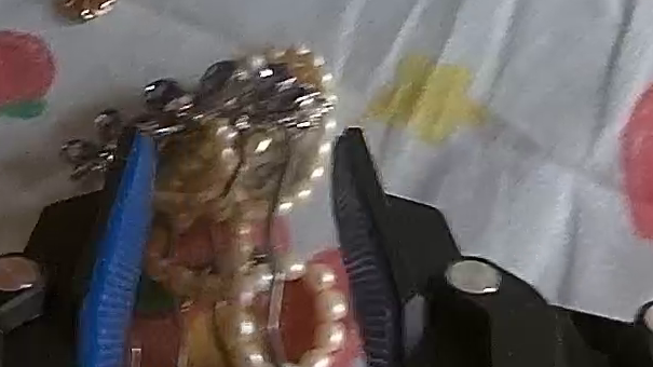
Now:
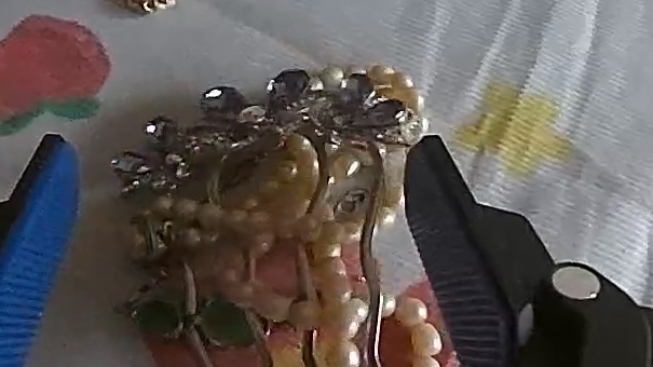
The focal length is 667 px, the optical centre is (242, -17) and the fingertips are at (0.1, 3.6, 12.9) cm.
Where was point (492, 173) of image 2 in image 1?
[402, 144]
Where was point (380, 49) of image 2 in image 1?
[298, 32]
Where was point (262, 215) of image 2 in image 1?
[184, 195]
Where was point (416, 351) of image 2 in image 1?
[319, 316]
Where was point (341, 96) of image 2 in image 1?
[258, 81]
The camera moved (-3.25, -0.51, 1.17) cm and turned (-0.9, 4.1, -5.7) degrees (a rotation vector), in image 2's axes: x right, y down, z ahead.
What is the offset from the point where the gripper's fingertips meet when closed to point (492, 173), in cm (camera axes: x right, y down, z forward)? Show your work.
Same point in image 1: (402, 144)
Lens distortion: too large to triangulate
Depth ≈ 13.5 cm
Right of the camera ≈ 5.5 cm
Down from the camera ≈ 4.2 cm
Offset = (right, down, depth) - fingertips = (5.5, 4.2, 13.5) - (0.1, 3.6, 12.9) = (5.4, 0.6, 0.6) cm
Between the fingers? no
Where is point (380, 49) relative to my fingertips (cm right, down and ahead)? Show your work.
Same point in image 1: (298, 32)
Lens distortion: small
Without the rotation = (298, 32) rotated by (0.9, -4.1, 5.7) degrees = (246, 24)
Shift in x = 246 - 380 = -134 px
Pixels from centre = 246 - 242 = 4 px
Depth = (focal length × move right - pixels from centre × move ahead) / shift = (667 × (-3.25) - 4 × 1.17) / (-134) = (-2167.75 - 4.68) / (-134) = -2172.43 / (-134) = 16.2 cm
Right of the camera = (x - centre x) × depth / focal length = (380 - 242) × 16.2 / 667 = 3.4 cm
Down from the camera = (y - centre y) × depth / focal length = (49 - (-17)) × 16.2 / 667 = 1.6 cm
Offset = (right, down, depth) - fingertips = (3.4, 1.6, 16.2) - (0.1, 3.6, 12.9) = (3.3, -2.0, 3.3) cm
Between the fingers? no
